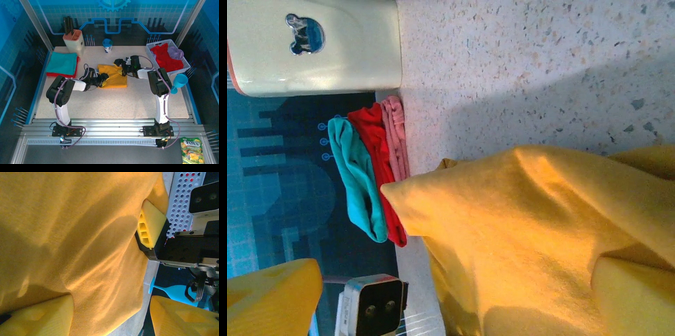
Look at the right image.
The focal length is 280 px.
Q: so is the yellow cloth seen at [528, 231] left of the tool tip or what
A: No.
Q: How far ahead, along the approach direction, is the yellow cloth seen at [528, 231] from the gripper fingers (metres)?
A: Looks like 0.021 m.
